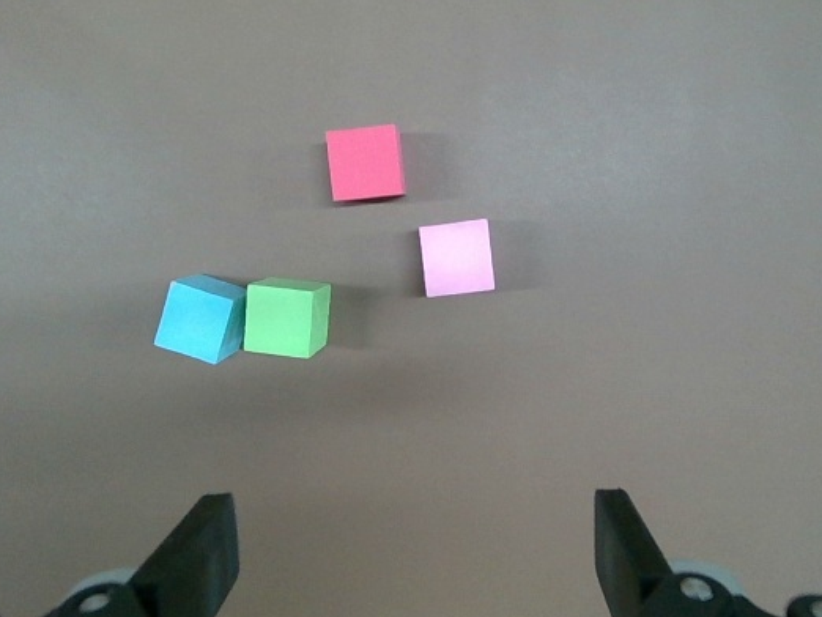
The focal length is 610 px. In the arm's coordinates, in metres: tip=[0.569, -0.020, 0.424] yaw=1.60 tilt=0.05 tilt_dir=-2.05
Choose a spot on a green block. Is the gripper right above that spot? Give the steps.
Green block: at (287, 310)
Where the gripper would land: (460, 298)
Offset right in the picture ≈ -0.149 m
Offset up in the picture ≈ -0.002 m
Picture right, in the arm's axes = (cos(yaw), sin(yaw)) = (cos(1.60), sin(1.60)) = (-0.029, 1.000)
Picture up, in the arm's axes = (-sin(yaw), cos(yaw)) = (-1.000, -0.029)
Move = offset right × picture right + offset up × picture up = -0.149 × (-0.029, 1.000) + (-0.002) × (-1.000, -0.029) = (0.006, -0.149) m
Target = tip + move = (0.569, -0.020) + (0.006, -0.149) = (0.575, -0.169) m
Length of the move = √(0.006² + (-0.149)²) = 0.149 m
Lined up (within 0.02 m)? 0.149 ≥ 0.02, so no
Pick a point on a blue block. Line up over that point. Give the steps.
Blue block: at (203, 310)
Where the gripper would land: (460, 298)
Offset right in the picture ≈ -0.224 m
Offset up in the picture ≈ -0.001 m
Picture right, in the arm's axes = (cos(yaw), sin(yaw)) = (cos(1.60), sin(1.60)) = (-0.029, 1.000)
Picture up, in the arm's axes = (-sin(yaw), cos(yaw)) = (-1.000, -0.029)
Move = offset right × picture right + offset up × picture up = -0.224 × (-0.029, 1.000) + (-0.001) × (-1.000, -0.029) = (0.007, -0.224) m
Target = tip + move = (0.569, -0.020) + (0.007, -0.224) = (0.576, -0.244) m
Length of the move = √(0.007² + (-0.224)²) = 0.224 m
Lined up to begin with (within 0.02 m)? 0.224 ≥ 0.02, so no
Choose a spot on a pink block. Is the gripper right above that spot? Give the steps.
Pink block: at (364, 156)
Where the gripper would land: (460, 298)
Offset right in the picture ≈ -0.079 m
Offset up in the picture ≈ 0.130 m
Picture right, in the arm's axes = (cos(yaw), sin(yaw)) = (cos(1.60), sin(1.60)) = (-0.029, 1.000)
Picture up, in the arm's axes = (-sin(yaw), cos(yaw)) = (-1.000, -0.029)
Move = offset right × picture right + offset up × picture up = -0.079 × (-0.029, 1.000) + 0.130 × (-1.000, -0.029) = (-0.128, -0.083) m
Target = tip + move = (0.569, -0.020) + (-0.128, -0.083) = (0.441, -0.103) m
Length of the move = √((-0.128)² + (-0.083)²) = 0.153 m
Lined up (within 0.02 m)? 0.153 ≥ 0.02, so no
